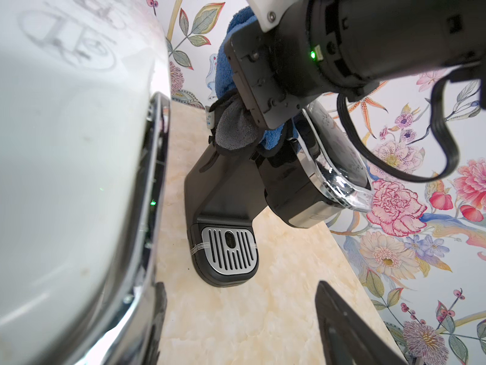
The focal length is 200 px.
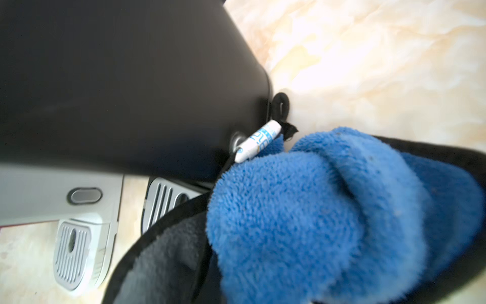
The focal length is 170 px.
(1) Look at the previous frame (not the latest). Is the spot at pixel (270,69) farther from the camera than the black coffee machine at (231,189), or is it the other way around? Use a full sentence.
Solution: Of the two, the spot at pixel (270,69) and the black coffee machine at (231,189), the farther is the black coffee machine at (231,189).
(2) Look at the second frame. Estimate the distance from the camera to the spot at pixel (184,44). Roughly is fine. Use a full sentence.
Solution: The image puts the spot at pixel (184,44) at a depth of 7 cm.
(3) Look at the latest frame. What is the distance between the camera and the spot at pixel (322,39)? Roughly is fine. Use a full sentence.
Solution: The camera sees the spot at pixel (322,39) at a depth of 15 cm.
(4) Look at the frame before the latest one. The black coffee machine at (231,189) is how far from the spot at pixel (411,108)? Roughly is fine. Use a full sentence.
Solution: A straight line from the spot at pixel (411,108) to the black coffee machine at (231,189) would be 56 cm long.
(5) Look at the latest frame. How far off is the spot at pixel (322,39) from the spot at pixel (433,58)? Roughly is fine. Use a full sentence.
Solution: Measured in 3D, the distance from the spot at pixel (433,58) to the spot at pixel (322,39) is 7 cm.
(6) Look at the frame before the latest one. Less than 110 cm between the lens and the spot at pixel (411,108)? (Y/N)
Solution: Y
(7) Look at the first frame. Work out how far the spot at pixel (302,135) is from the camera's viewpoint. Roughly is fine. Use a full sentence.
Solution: The depth at the spot at pixel (302,135) is 19 cm.
